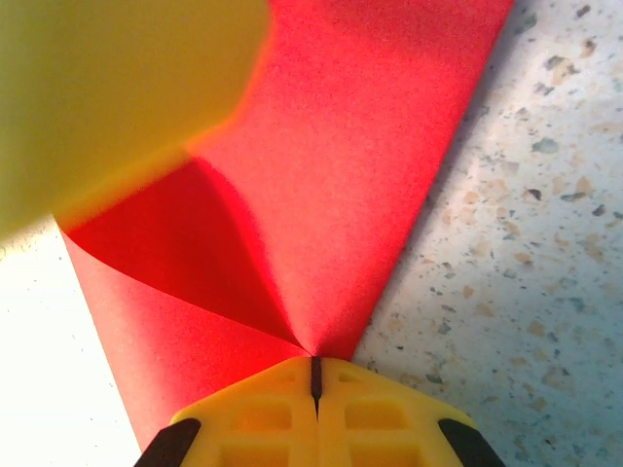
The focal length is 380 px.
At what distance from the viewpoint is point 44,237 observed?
6.07 inches

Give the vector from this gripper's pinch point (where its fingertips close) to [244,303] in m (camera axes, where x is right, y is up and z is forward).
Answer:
(-0.019, 0.017, 0.007)

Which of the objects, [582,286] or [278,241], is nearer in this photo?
[582,286]

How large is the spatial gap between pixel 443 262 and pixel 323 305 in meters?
0.029

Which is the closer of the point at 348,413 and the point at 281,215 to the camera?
the point at 348,413

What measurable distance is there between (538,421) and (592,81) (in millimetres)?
61

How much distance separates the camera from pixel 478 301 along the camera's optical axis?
0.074 m

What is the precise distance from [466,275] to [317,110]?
46mm

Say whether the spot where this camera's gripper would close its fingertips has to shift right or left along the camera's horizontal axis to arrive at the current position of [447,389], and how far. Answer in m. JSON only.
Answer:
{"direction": "right", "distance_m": 0.027}

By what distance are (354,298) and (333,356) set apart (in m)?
0.016

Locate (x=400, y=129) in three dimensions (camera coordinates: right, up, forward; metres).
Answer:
(0.017, 0.021, 0.074)

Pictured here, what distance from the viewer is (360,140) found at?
0.078 m

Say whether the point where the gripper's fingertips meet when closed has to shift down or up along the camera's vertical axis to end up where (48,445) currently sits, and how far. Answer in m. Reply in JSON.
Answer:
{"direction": "down", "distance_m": 0.065}

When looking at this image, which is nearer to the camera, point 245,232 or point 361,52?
point 361,52

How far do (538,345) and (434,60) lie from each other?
2.20 inches

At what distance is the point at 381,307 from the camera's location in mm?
85

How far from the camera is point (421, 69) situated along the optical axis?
7.0 centimetres

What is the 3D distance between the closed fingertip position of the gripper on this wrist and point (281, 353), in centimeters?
1.1

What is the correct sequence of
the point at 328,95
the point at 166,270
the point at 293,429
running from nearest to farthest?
the point at 293,429 < the point at 328,95 < the point at 166,270

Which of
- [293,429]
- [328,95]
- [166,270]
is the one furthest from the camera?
[166,270]

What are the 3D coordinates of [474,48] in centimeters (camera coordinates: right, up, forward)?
(2.8, 3.3, 6.6)

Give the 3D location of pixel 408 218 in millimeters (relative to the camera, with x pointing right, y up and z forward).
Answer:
(19, 4, 77)

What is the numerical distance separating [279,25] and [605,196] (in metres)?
0.071

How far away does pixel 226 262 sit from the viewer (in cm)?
10.1

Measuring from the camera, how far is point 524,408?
0.238ft

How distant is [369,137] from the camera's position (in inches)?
3.04

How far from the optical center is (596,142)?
61mm
